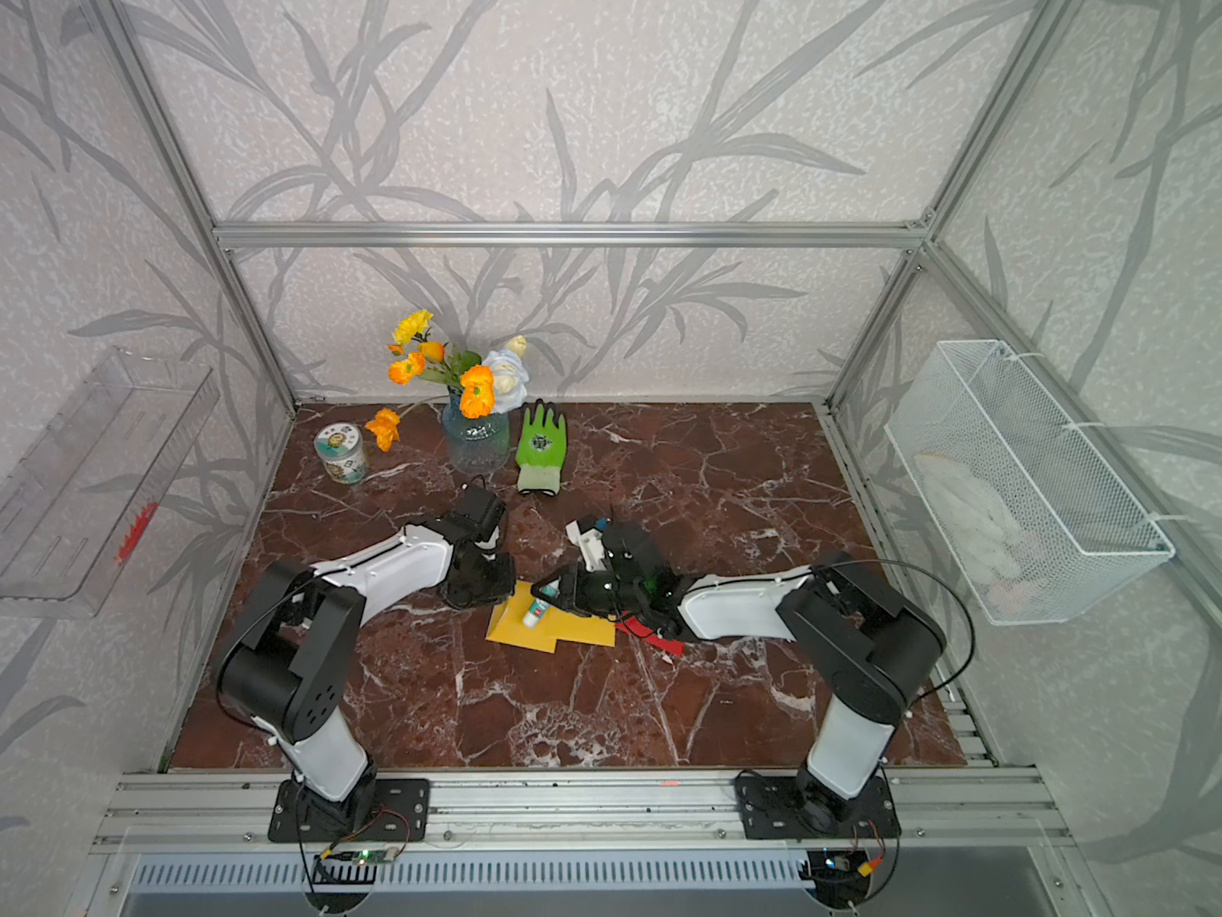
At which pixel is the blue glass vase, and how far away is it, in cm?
(484, 442), 103.4 cm
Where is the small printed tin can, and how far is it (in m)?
(343, 453), 1.048 m
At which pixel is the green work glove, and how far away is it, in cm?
(540, 453), 113.8 cm
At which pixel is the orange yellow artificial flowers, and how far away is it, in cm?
(495, 382), 79.7 cm
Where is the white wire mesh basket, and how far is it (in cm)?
(1026, 531), 77.7 cm
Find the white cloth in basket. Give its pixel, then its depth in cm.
(984, 535), 77.0 cm
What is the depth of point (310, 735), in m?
0.483
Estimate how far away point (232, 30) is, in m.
0.755
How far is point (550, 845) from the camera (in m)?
0.730
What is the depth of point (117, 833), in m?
0.742
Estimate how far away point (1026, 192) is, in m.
0.796
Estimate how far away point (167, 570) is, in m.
0.879
